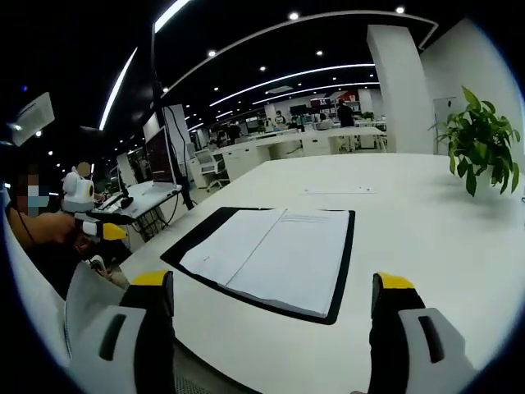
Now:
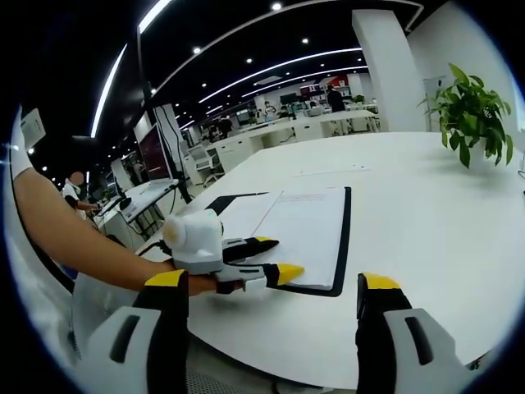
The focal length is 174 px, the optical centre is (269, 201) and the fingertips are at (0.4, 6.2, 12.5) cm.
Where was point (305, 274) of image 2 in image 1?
[301, 300]
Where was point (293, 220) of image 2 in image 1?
[294, 241]
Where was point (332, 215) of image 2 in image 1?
[334, 239]
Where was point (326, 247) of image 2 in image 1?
[325, 273]
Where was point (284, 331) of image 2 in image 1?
[272, 350]
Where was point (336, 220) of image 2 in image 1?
[338, 245]
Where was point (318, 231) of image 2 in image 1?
[318, 256]
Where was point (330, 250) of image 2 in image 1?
[328, 277]
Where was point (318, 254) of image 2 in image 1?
[316, 279]
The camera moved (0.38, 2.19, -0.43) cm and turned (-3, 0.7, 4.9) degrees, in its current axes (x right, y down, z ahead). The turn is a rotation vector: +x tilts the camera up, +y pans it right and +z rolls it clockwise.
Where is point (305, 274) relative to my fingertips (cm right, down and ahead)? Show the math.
Same point in image 1: (301, 300)
Lens distortion: too large to triangulate
Depth ≈ 24.3 cm
Right of the camera ≈ 5.5 cm
Down from the camera ≈ 11.2 cm
Offset = (right, down, depth) - fingertips = (5.5, 11.2, 24.3) - (0.4, 6.2, 12.5) = (5.1, 5.0, 11.8) cm
Between the fingers? no
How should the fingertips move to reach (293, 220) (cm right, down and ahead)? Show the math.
Same point in image 1: (294, 241)
Lens distortion: small
With the camera's turn undone = (294, 241) rotated by (3, -0.7, -4.9) degrees = (294, 229)
Disparity in y = 229 - 220 = 9 px, too small to triangulate
Depth ≈ 37.6 cm
Right of the camera = (x - centre x) · depth / focal length = (293 - 269) · 37.6 / 174 = 5.2 cm
Down from the camera = (y - centre y) · depth / focal length = (220 - 201) · 37.6 / 174 = 4.1 cm
Offset = (right, down, depth) - fingertips = (5.2, 4.1, 37.6) - (0.4, 6.2, 12.5) = (4.8, -2.1, 25.1) cm
Between the fingers? no
